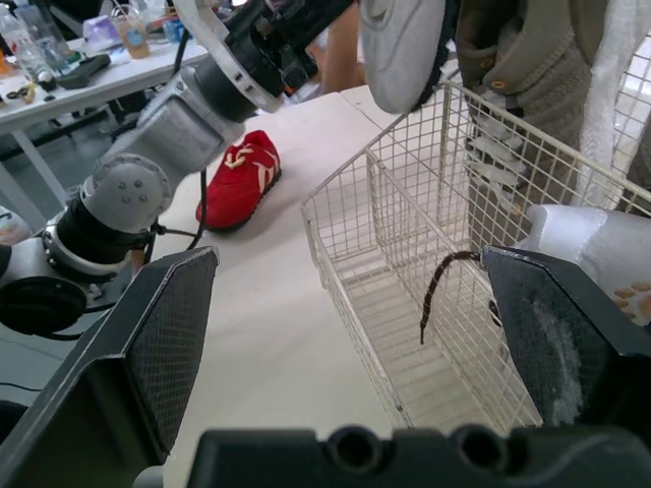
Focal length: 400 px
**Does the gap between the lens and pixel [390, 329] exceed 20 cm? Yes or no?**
Yes.

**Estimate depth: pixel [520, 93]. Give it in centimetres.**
The camera is 23.4 cm from pixel [520, 93].

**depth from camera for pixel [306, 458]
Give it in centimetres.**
Its depth is about 4.6 cm.

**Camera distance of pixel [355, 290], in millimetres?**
It's about 400 mm away.

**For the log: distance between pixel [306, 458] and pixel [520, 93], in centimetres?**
I get 25.1 cm.

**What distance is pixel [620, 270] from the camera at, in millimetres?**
145 mm from the camera.

